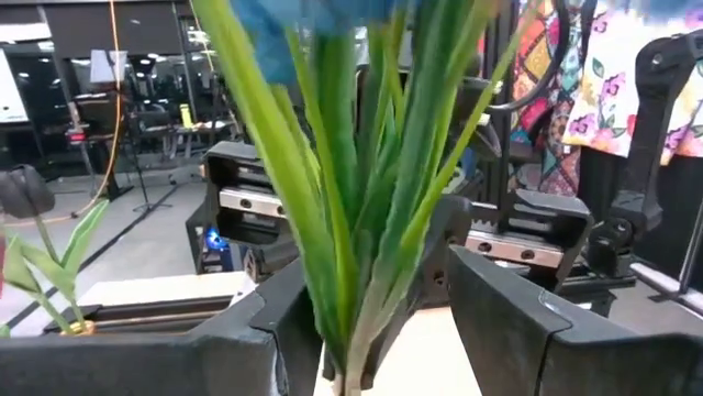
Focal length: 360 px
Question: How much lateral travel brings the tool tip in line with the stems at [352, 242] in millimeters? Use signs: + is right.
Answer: -11

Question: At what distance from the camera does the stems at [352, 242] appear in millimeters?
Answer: 77

